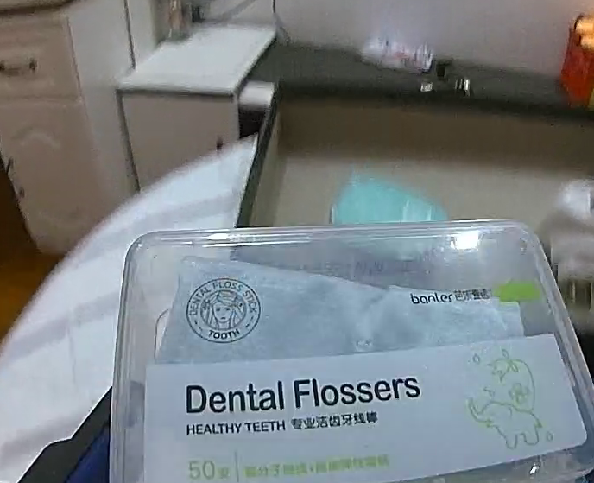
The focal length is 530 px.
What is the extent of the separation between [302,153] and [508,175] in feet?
0.537

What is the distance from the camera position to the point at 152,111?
3.931 ft

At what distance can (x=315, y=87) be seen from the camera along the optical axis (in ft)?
1.295

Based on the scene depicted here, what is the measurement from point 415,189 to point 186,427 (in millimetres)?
321

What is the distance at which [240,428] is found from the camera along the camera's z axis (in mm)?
82

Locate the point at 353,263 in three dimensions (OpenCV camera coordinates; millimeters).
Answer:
(11, 4, 101)

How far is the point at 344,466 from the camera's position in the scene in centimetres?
7.9

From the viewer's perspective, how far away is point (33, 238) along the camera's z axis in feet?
4.463

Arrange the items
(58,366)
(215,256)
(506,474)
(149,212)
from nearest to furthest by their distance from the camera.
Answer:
(506,474) → (215,256) → (58,366) → (149,212)

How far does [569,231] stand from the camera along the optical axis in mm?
284

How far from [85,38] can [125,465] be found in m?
1.116

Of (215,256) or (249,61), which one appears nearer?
(215,256)

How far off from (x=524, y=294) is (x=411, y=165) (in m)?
0.313

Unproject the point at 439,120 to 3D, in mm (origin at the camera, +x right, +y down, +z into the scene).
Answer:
(111, -96, 401)

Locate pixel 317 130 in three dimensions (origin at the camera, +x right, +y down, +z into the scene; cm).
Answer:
(1.5, -8.7, 41.3)

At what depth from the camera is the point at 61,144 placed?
112.8 cm

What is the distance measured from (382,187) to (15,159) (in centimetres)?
114.8

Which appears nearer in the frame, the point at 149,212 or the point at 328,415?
the point at 328,415

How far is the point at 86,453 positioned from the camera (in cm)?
8.3

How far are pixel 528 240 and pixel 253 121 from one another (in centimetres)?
112.6

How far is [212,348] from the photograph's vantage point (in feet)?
0.295

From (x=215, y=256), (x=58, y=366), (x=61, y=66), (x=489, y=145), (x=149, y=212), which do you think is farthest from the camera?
(x=61, y=66)
